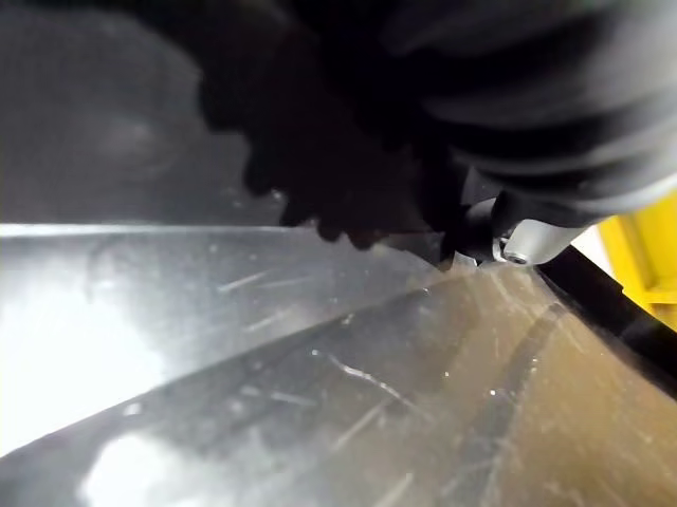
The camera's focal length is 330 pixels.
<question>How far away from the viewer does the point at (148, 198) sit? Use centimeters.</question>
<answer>6.2 cm</answer>
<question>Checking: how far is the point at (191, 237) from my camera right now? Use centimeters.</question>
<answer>7.0 cm</answer>
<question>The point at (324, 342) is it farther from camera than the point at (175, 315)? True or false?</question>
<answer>true</answer>
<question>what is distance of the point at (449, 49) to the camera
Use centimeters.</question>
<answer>6.2 cm</answer>
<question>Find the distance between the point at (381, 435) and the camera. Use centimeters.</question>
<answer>8.5 cm</answer>
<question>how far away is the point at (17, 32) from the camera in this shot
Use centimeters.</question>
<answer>4.3 cm</answer>
